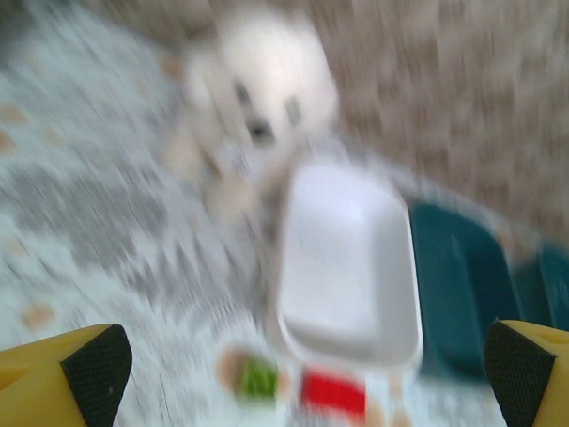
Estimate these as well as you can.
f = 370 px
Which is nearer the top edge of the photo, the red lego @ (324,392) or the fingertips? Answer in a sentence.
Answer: The fingertips are nearer the top of the photo than the red lego @ (324,392).
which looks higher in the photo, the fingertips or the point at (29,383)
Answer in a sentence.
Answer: The fingertips are higher in the photo.
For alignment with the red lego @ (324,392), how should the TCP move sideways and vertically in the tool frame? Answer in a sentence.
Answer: Along its own axes, the gripper should go toward the red lego @ (324,392) by 2.2 cm to the right and 24.1 cm down.
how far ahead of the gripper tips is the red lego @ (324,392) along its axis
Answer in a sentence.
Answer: For the fingertips to be even with the red lego @ (324,392), the arm must advance 16.6 cm.
